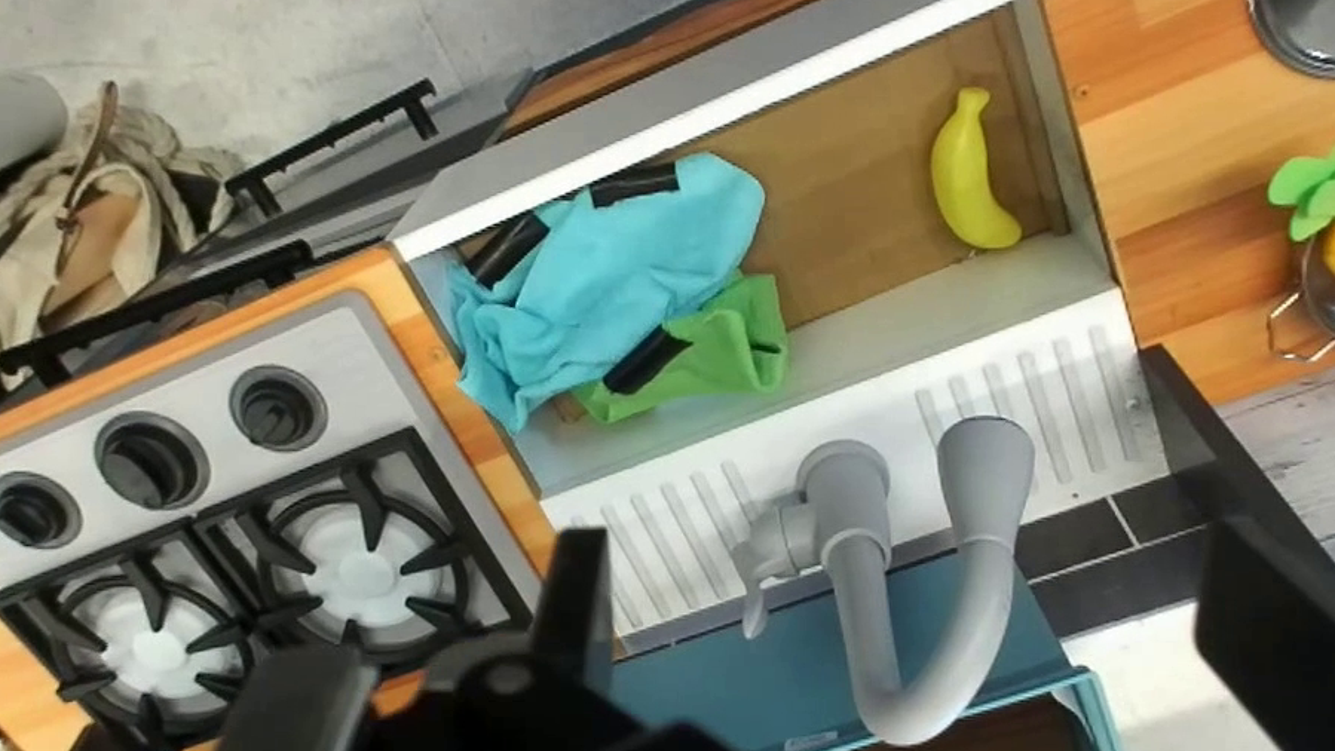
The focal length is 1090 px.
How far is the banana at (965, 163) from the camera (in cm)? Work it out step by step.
Actual size ≈ 7.5 cm
Edges: (953, 110), (985, 247)
Apparent size = √((985 - 953)² + (247 - 110)²) = 141 px
Depth = focal length · actual size / apparent size = 1090 · 7.5 / 141 = 58.0 cm
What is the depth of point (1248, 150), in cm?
49.3
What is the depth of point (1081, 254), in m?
0.58
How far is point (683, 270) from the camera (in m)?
0.58
